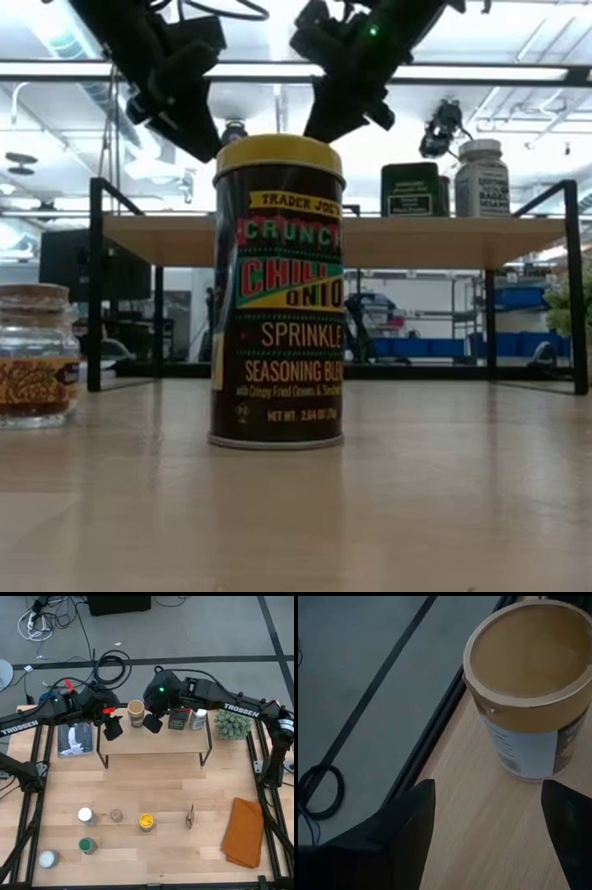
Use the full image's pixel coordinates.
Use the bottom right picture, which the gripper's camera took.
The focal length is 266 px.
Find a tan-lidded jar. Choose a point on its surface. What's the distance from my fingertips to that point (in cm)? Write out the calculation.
Where the fingertips would meet: at (490, 791), depth: about 11.0 cm
Tan-lidded jar: at (534, 686), depth: about 12.2 cm
Forward = object depth - fingertip depth = 12.2 - 11.0 = 1.2 cm
Right of the fingertips: about 2.2 cm
Down from the fingertips: about -4.7 cm
Distance = sqrt(forward^2 + right^2 + down^2) = sqrt(1.2^2 + 2.2^2 + (-4.7)^2) = 5.3 cm
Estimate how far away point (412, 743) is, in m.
1.353
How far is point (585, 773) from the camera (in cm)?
18.7
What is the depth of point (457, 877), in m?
0.183
